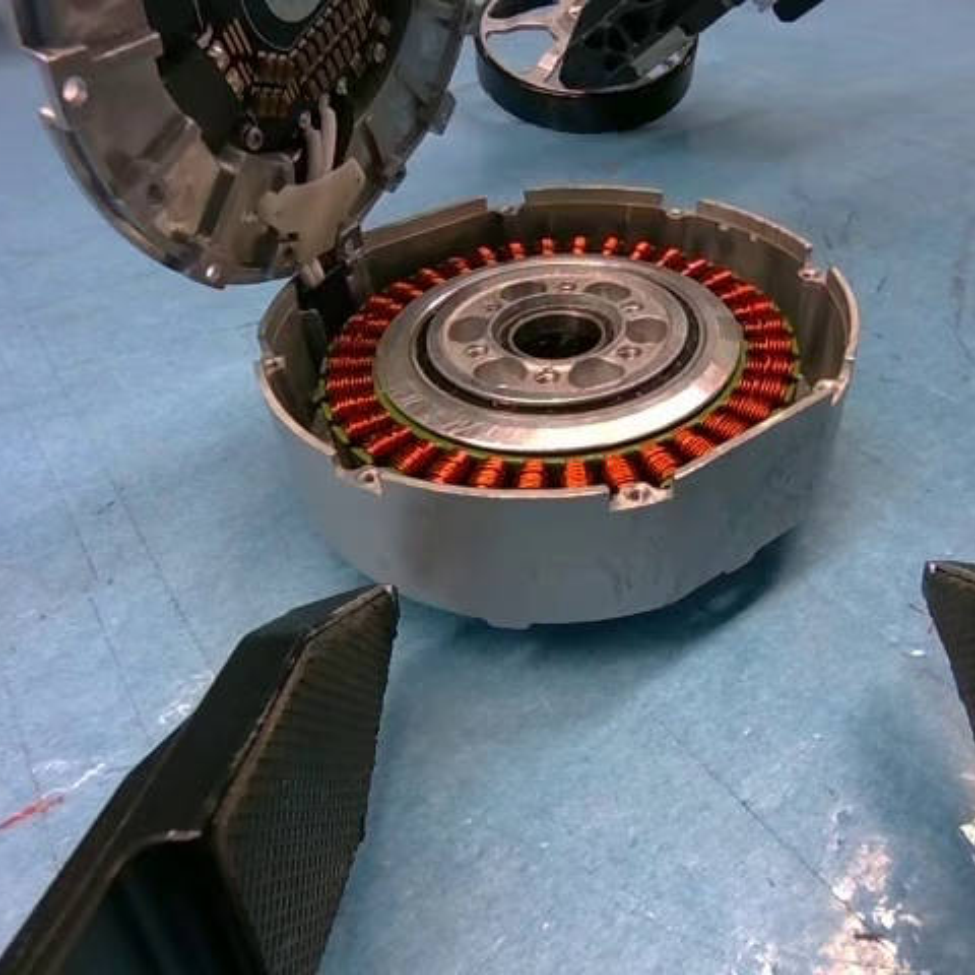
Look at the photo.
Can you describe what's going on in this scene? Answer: An opened electric motor sits on a scuffed blue surface, showing a ring of copper coils around a metal center. A separate metal part with electronics and wires is tilted up beside it, and a black and silver round object is in the background. Two dark gripper fingers reach in from the lower left and right edges.
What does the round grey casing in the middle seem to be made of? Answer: It seems to be made of metal.
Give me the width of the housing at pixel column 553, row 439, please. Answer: 78 mm
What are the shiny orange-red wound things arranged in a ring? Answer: They are the copper wire coils of an electric motor.
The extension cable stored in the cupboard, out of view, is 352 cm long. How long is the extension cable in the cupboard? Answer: The extension cable is 352 cm long.
